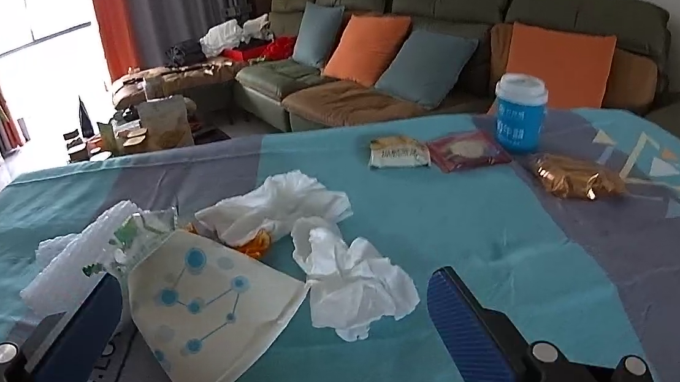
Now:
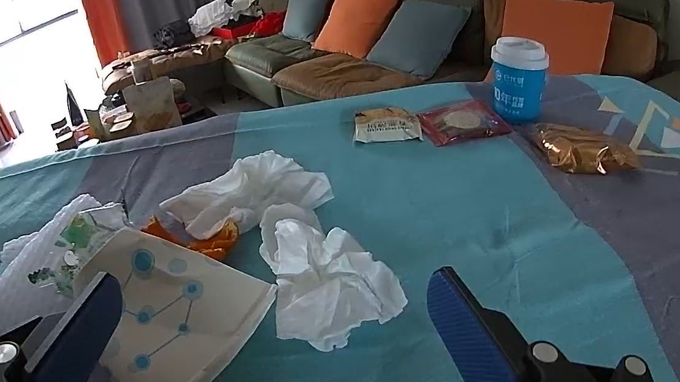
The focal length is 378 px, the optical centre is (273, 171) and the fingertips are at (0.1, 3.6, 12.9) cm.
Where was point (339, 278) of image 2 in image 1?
[360, 281]
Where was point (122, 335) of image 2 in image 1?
[175, 322]
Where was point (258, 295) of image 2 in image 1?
[295, 291]
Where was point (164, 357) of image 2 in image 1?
[212, 342]
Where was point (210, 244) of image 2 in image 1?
[245, 250]
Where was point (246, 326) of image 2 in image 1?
[285, 317]
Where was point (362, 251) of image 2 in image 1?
[381, 257]
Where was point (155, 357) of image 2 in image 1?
[205, 342]
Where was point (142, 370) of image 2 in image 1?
[193, 353]
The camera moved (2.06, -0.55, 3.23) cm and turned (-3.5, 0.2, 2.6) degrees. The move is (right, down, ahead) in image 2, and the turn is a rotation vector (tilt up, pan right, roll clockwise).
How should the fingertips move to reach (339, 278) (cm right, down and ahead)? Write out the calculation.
Same point in image 1: (360, 281)
Lens distortion: small
With the camera's turn undone = (360, 281) rotated by (3.5, -0.2, -2.6) degrees = (362, 252)
Disparity in y = 252 - 278 = -26 px
Pixels from centre = 252 - 171 = 81 px
Depth = (focal length * move down - pixels from centre * move ahead) / disparity = (378 * (-0.55) - 81 * 3.23) / (-26) = (-207.9 - 261.63) / (-26) = -469.53 / (-26) = 18.1 cm
Right of the camera: about 3.3 cm
Down from the camera: about 5.3 cm
From the fingertips = (right, down, depth) - fingertips = (3.3, 5.3, 18.1) - (0.1, 3.6, 12.9) = (3.2, 1.7, 5.2) cm
If I closed now, would that point be between the fingertips? no
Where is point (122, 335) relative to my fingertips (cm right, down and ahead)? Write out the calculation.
Same point in image 1: (175, 322)
Lens distortion: too large to triangulate
Depth by eye: about 15.0 cm
Right of the camera: about -6.9 cm
Down from the camera: about 7.4 cm
From the fingertips = (right, down, depth) - fingertips = (-6.9, 7.4, 15.0) - (0.1, 3.6, 12.9) = (-7.0, 3.8, 2.1) cm
If I closed now, would that point be between the fingertips? no
